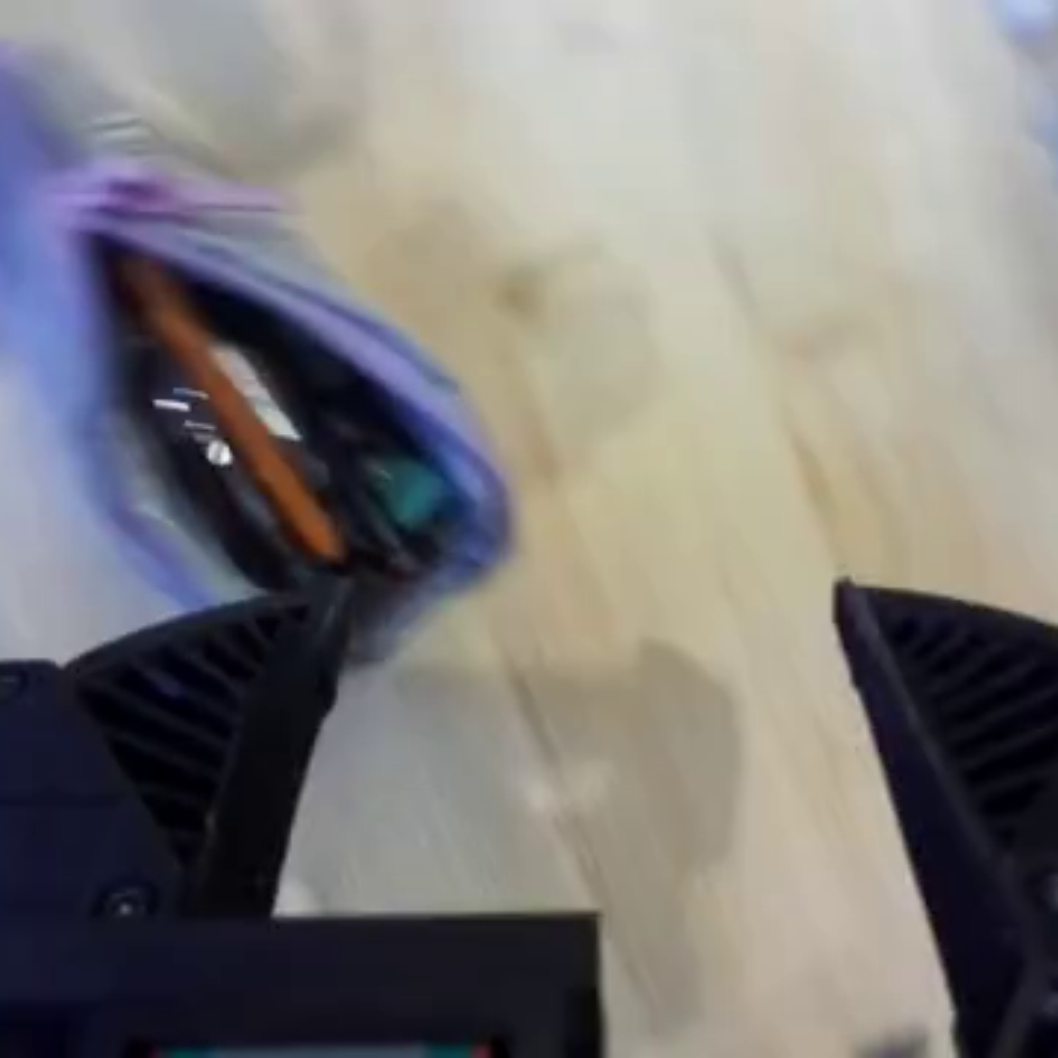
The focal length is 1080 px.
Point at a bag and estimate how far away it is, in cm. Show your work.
Position in the image: (86, 195)
Edges: (75, 460), (299, 243)
Size in the image = sqrt((299 - 75)^2 + (460 - 243)^2) = 312 px
Physical size: about 8.6 cm
Distance = focal length * physical size / size in the image = 1080 * 8.6 / 312 = 29.8 cm
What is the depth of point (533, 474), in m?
0.400
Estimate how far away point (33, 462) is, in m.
0.359
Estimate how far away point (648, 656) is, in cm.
40.8
